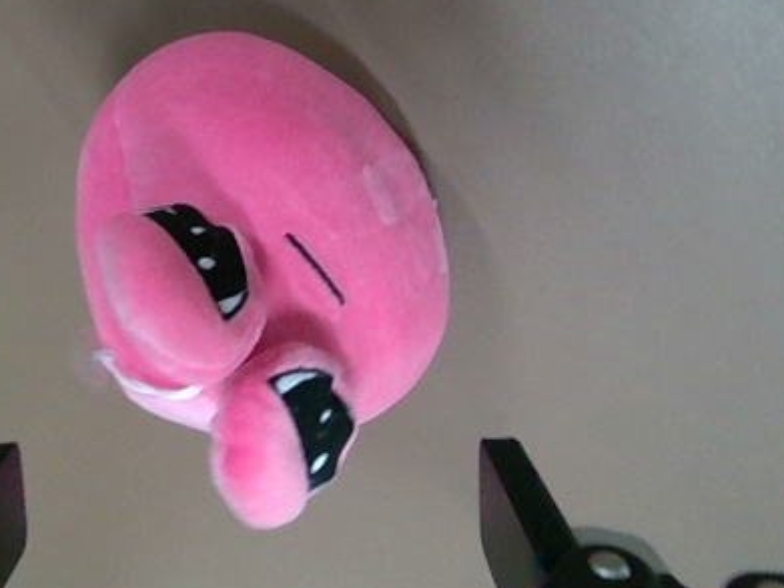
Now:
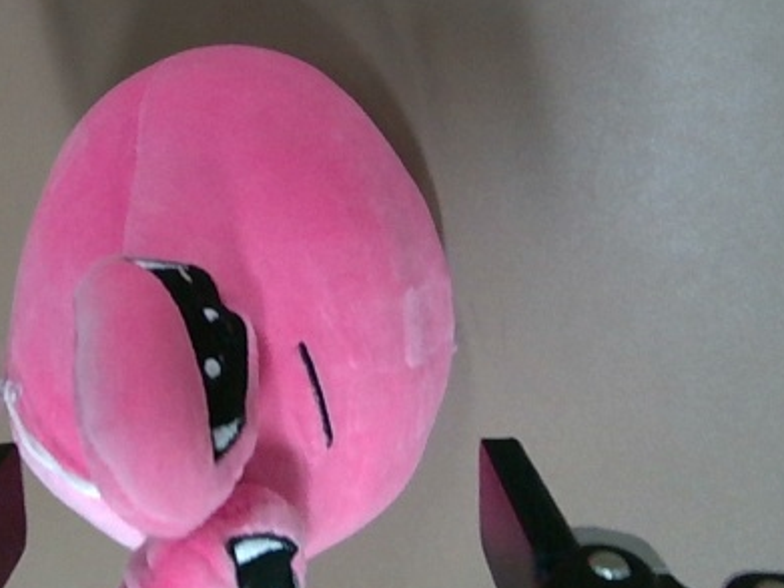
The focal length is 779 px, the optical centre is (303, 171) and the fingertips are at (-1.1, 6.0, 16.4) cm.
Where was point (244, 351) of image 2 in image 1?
[235, 248]
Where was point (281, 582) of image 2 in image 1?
[328, 403]
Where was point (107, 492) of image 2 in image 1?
[156, 363]
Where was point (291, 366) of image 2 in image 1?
[286, 252]
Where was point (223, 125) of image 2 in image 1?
[175, 101]
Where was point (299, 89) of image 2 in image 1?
[227, 52]
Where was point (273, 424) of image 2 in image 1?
[287, 298]
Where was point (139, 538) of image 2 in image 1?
[213, 411]
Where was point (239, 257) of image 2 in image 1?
[217, 189]
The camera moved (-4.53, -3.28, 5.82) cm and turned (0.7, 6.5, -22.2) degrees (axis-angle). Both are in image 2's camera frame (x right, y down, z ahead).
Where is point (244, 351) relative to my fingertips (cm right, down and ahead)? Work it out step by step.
In image 1: (235, 248)
Lens distortion: small
With the camera's turn undone = (235, 248) rotated by (-0.7, -6.5, 22.2) degrees = (120, 210)
Parallax in y = 210 − 351 = -141 px
Pixels from centre = 210 − 171 = 39 px
Depth = (focal length × move down − pixels from centre × move ahead) / parallax = (779 × (-3.28) − 39 × 5.82) / (-141) = (-2555.12 − 226.98) / (-141) = -2782.1 / (-141) = 19.7 cm
Right of the camera = (x − centre x) × depth / focal length = (244 − 303) × 19.7 / 779 = -1.5 cm
Down from the camera = (y − centre y) × depth / focal length = (351 − 171) × 19.7 / 779 = 4.6 cm
Offset = (right, down, depth) − fingertips = (-1.5, 4.6, 19.7) − (-1.1, 6.0, 16.4) = (-0.4, -1.4, 3.3) cm
Between the fingers? no
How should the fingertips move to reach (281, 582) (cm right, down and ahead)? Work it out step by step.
In image 1: (328, 403)
Lens distortion: small
With the camera's turn undone = (328, 403) rotated by (-0.7, -6.5, 22.2) degrees = (149, 390)
Parallax in y = 390 − 582 = -192 px
Pixels from centre = 390 − 171 = 219 px
Depth = (focal length × move down − pixels from centre × move ahead) / parallax = (779 × (-3.28) − 219 × 5.82) / (-192) = (-2555.12 − 1274.58) / (-192) = -3829.7 / (-192) = 19.9 cm
Right of the camera = (x − centre x) × depth / focal length = (281 − 303) × 19.9 / 779 = -0.6 cm
Down from the camera = (y − centre y) × depth / focal length = (582 − 171) × 19.9 / 779 = 10.5 cm
Offset = (right, down, depth) − fingertips = (-0.6, 10.5, 19.9) − (-1.1, 6.0, 16.4) = (0.5, 4.5, 3.5) cm
Between the fingers? no
